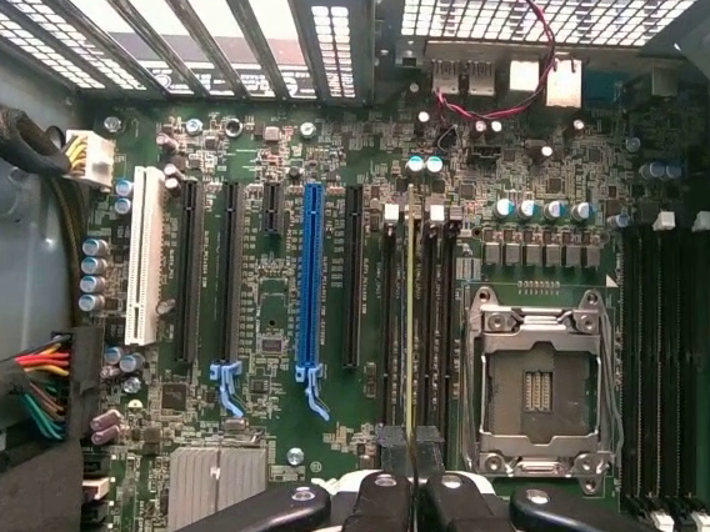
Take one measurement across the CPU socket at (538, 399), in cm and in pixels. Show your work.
True size: about 8.4 cm
Edge pixels: (538, 307), (538, 476)
Size in the image = 476 - 307 = 169 px
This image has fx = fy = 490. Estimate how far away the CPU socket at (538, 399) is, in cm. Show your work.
Distance from the camera = focal length * true size / size in the image = 490 * 8.4 / 169 = 24.4 cm
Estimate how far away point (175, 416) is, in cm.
24.5
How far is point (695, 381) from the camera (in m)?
0.250
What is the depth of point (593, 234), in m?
0.257
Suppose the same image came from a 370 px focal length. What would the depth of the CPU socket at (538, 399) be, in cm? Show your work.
Distance from the camera = focal length * true size / size in the image = 370 * 8.4 / 169 = 18.4 cm
